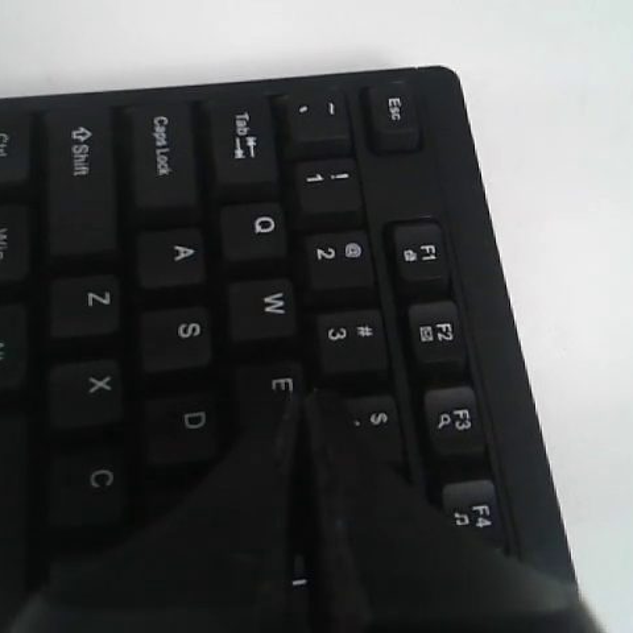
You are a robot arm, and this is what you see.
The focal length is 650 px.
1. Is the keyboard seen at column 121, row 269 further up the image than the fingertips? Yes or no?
yes
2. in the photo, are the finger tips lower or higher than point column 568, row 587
higher
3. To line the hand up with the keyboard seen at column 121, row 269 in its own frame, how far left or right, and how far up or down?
left 0.039 meters, up 0.027 meters
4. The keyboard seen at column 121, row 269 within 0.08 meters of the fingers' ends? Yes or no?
yes
